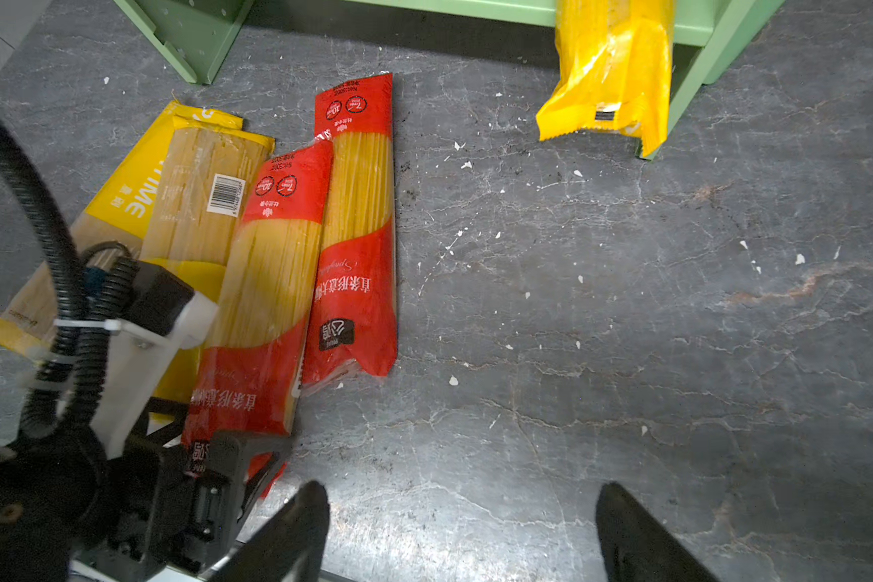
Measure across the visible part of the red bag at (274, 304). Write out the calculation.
Real span ≈ 7.3 cm
Endpoints: (220, 292), (309, 312)
Apparent span = √((309 - 220)² + (312 - 292)²) = 91 px
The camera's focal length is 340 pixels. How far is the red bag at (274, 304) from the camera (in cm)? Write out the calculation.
Depth = focal length · real span / apparent span = 340 · 7.3 / 91 = 27.3 cm
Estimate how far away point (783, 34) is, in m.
0.373
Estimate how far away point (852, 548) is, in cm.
24.6
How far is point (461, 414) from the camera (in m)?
0.282
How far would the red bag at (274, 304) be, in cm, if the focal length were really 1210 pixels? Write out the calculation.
Depth = focal length · real span / apparent span = 1210 · 7.3 / 91 = 97.1 cm
